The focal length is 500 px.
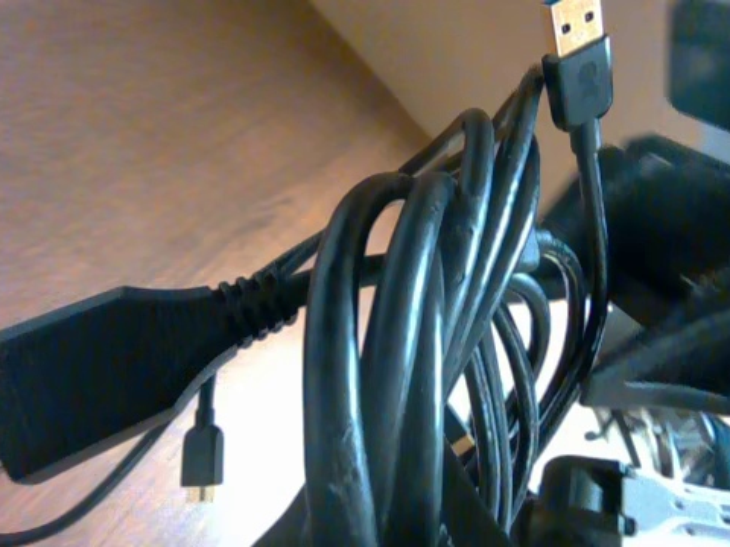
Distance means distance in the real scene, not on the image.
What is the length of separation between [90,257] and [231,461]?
0.604ft

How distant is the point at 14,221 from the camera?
1.175 ft

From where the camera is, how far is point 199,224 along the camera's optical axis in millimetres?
455

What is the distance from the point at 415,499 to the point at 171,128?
49.0 cm

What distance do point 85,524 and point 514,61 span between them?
735mm

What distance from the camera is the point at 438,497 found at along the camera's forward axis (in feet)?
0.21

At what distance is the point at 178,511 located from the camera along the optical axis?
1.102 ft

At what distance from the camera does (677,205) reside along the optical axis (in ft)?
0.53

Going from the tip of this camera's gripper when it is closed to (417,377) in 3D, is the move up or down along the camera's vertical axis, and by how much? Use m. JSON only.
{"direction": "up", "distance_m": 0.018}

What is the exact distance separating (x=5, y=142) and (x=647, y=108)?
29.23 inches

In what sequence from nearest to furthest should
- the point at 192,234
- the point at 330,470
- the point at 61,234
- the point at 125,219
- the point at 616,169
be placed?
the point at 330,470 < the point at 616,169 < the point at 61,234 < the point at 125,219 < the point at 192,234

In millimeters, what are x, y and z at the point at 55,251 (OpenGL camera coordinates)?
(-219, 16, -365)

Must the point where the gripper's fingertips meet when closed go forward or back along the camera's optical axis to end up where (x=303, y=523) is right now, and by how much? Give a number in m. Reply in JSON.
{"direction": "back", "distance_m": 0.035}

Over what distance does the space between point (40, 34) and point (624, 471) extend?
609 millimetres

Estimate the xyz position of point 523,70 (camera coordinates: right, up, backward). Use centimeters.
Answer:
(23.8, 30.3, -72.0)

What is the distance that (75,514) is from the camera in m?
0.29

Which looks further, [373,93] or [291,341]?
[373,93]

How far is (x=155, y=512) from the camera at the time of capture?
327 millimetres

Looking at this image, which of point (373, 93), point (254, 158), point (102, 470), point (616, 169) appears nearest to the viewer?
point (616, 169)

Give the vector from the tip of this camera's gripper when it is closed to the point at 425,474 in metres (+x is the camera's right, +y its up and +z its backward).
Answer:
(0.003, 0.005, 0.026)

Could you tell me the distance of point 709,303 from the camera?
0.13 metres

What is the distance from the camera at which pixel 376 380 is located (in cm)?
7.2

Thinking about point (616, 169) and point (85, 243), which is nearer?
point (616, 169)

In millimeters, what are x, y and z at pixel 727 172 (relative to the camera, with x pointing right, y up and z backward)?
(122, 34, -156)

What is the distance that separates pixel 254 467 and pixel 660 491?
308 mm

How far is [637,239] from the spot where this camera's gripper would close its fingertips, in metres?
0.13
